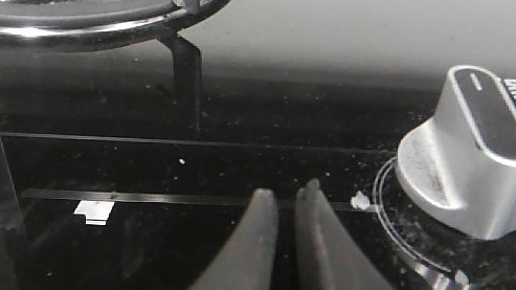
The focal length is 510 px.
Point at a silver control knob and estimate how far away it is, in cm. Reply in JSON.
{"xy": [468, 161], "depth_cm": 13.7}
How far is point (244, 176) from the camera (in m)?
0.17
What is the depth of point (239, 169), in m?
0.17
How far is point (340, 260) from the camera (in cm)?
7.0
